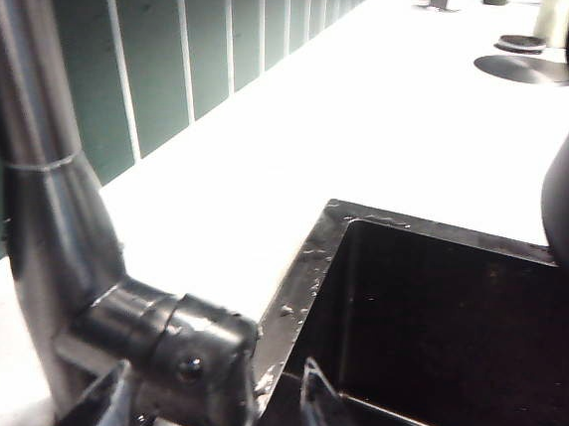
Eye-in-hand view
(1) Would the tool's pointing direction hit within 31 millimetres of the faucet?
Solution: no
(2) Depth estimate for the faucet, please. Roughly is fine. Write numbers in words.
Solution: one hundred fifty-five millimetres
